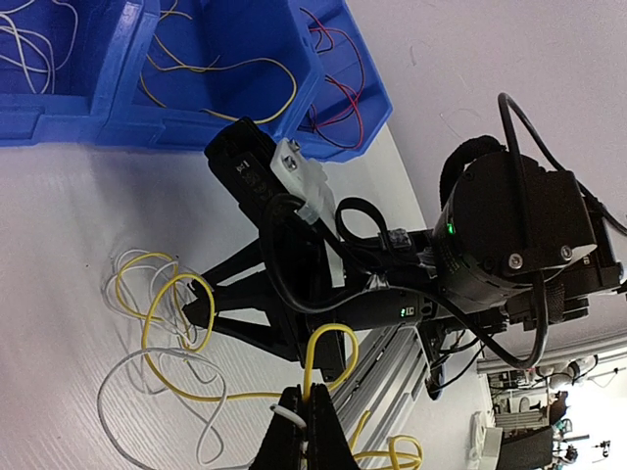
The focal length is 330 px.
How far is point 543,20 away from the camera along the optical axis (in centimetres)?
45.3

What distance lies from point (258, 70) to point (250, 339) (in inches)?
8.84

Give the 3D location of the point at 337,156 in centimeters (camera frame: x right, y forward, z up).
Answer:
(3.9, 38.2, 8.5)

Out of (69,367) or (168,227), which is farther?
(168,227)

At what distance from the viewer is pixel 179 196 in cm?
25.5

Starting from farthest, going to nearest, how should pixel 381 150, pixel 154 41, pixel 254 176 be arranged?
pixel 381 150, pixel 154 41, pixel 254 176

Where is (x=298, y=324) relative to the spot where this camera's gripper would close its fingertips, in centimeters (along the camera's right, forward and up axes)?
(-0.3, 8.1, 0.2)

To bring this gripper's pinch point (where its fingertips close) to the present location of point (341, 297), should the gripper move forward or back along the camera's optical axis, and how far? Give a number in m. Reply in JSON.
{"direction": "forward", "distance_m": 0.074}

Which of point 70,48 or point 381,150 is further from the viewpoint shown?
point 381,150

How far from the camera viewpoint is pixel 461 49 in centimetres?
57.0

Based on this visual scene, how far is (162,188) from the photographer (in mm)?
245

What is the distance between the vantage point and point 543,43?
0.47 m

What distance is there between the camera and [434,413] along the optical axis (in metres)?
0.48

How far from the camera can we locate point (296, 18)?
25.2cm

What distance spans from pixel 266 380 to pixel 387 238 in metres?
0.17

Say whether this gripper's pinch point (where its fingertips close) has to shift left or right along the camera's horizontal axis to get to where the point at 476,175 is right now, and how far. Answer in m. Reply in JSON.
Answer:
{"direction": "right", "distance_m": 0.067}

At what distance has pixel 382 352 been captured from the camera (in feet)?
1.35

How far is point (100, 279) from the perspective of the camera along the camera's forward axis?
0.19m

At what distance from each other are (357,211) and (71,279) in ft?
1.20

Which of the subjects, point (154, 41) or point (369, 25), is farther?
point (369, 25)

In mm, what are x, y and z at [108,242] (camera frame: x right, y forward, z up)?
(-133, 201, -9)

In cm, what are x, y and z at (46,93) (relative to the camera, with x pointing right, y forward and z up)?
(-18.5, 17.6, 9.8)

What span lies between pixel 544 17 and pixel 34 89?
0.80 m

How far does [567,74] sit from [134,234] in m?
0.75

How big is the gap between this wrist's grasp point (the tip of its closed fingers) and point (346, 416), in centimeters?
27.7

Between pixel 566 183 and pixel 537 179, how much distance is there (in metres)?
0.01

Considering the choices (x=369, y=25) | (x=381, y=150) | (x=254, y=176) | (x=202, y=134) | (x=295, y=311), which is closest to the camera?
(x=254, y=176)
